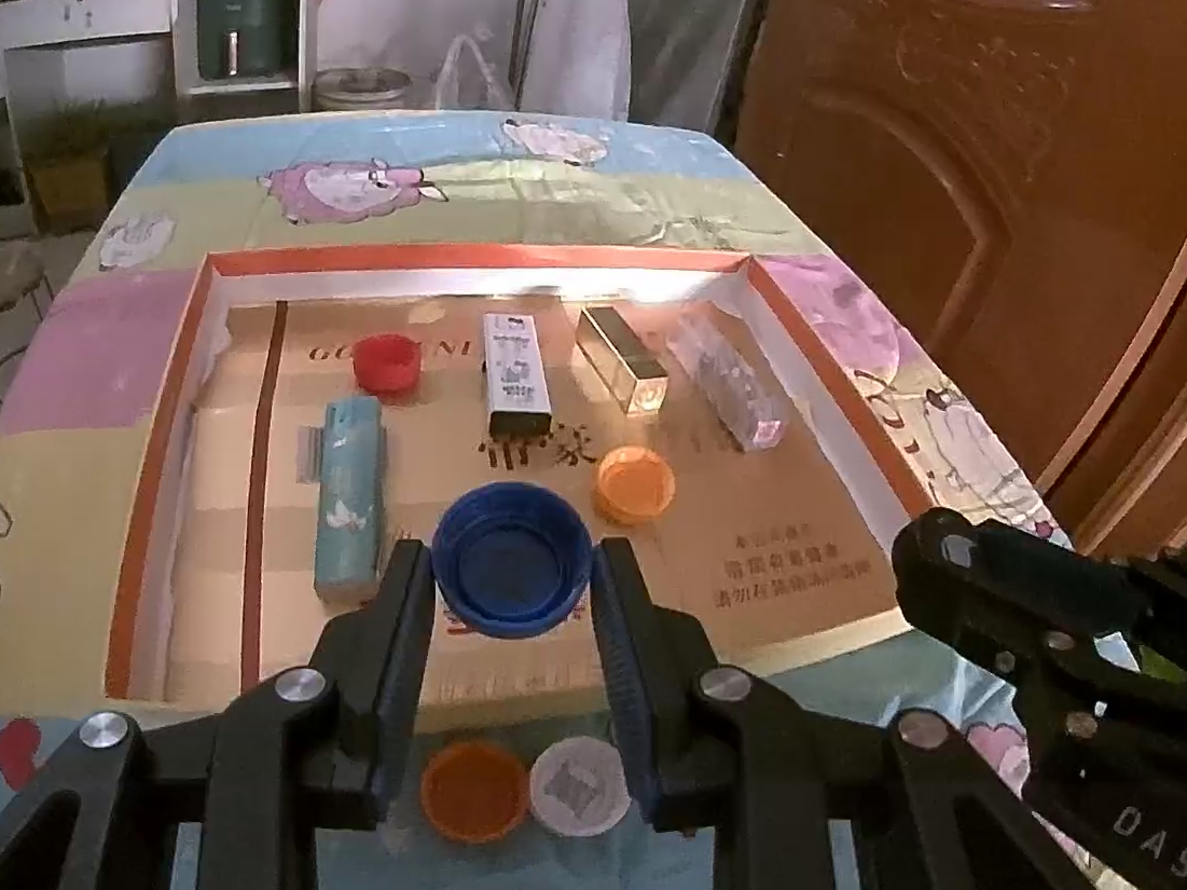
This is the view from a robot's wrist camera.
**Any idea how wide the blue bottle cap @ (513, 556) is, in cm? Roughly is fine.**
Around 3 centimeters.

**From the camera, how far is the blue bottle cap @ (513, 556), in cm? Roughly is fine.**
Around 12 centimeters.

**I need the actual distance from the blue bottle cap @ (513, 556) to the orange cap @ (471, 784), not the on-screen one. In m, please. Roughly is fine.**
Around 0.09 meters.

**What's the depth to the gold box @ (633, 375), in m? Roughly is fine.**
Around 0.28 meters.

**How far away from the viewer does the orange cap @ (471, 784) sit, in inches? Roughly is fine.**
Around 6 inches.

